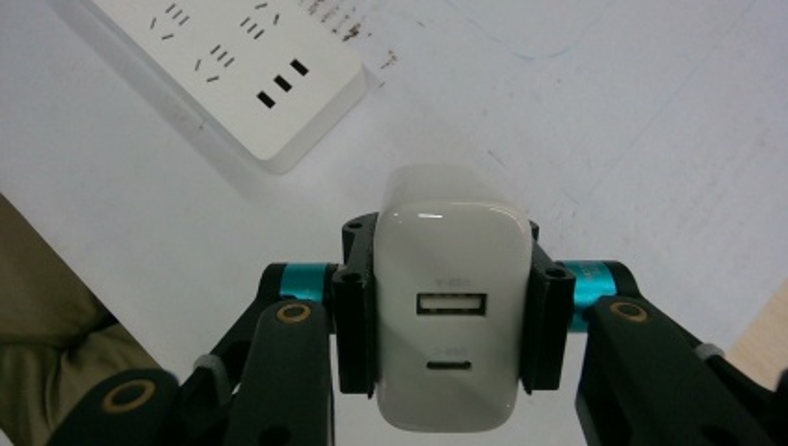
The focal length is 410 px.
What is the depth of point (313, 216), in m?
0.257
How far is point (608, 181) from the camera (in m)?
0.256
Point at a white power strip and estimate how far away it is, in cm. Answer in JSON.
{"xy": [270, 73], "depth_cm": 24.2}
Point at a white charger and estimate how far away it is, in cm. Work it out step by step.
Position in the image: (452, 235)
Edge pixels: (377, 296), (522, 301)
Apparent size = sqrt((522 - 377)^2 + (301 - 296)^2) = 145 px
Real size ≈ 2.9 cm
Distance from the camera = focal length * real size / apparent size = 410 * 2.9 / 145 = 8.2 cm
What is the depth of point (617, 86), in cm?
26.6
